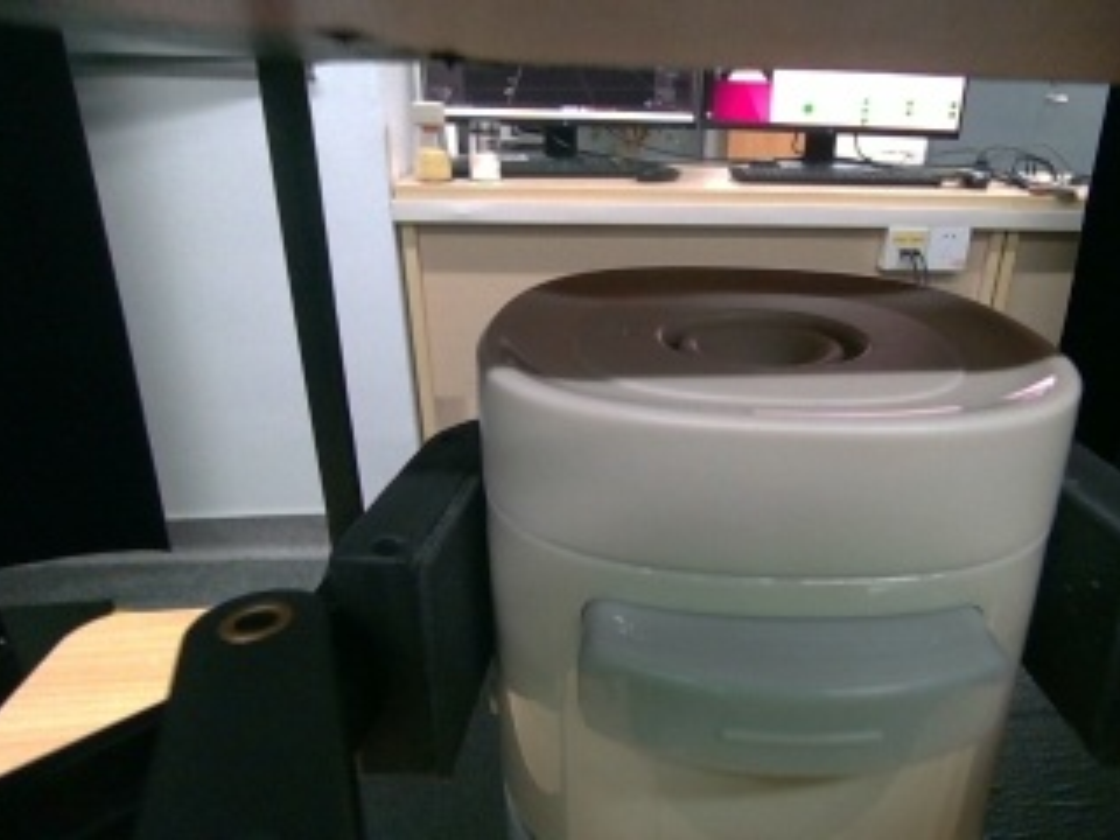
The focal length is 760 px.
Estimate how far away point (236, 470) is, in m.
1.503
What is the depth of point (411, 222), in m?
1.404
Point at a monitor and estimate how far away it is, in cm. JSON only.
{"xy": [824, 103], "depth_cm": 173.6}
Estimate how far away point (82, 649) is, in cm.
45.6
